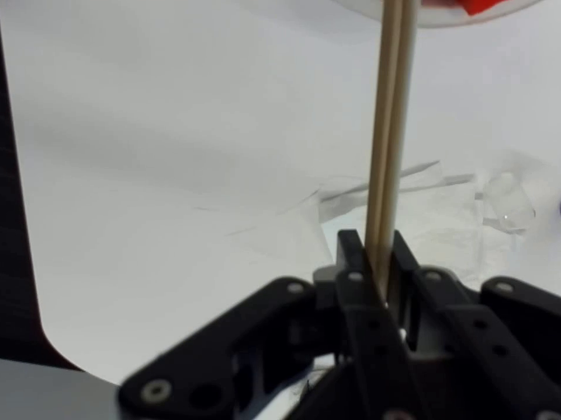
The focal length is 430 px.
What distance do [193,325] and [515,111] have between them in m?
0.343

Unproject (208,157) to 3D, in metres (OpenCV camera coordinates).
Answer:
(-0.047, -0.035, 0.285)

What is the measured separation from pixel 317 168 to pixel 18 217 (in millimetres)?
1424

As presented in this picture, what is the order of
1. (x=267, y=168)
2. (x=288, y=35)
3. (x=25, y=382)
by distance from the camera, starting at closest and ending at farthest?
(x=288, y=35)
(x=267, y=168)
(x=25, y=382)

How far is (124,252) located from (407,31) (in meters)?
0.302

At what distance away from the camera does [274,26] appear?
0.224 meters

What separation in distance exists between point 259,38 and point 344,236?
126 millimetres

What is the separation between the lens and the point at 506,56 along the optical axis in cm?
23.0

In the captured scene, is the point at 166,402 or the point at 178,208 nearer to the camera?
the point at 166,402

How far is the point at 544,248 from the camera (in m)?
0.337

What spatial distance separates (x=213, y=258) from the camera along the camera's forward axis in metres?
0.359

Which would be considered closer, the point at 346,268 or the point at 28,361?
the point at 346,268

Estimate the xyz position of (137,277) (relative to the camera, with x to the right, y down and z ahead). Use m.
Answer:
(-0.127, 0.060, 0.383)

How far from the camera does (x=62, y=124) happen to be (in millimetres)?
270

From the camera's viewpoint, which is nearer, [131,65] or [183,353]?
[183,353]

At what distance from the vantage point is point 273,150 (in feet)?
0.917

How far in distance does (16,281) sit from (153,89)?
1.730 metres

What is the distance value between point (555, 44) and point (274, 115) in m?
0.156

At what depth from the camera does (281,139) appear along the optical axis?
27.3 cm

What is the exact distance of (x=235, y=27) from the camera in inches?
8.85

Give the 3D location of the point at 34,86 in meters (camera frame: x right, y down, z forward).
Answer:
(-0.143, -0.072, 0.253)

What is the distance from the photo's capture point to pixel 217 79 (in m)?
0.246

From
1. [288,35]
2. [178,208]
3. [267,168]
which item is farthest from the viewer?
[178,208]
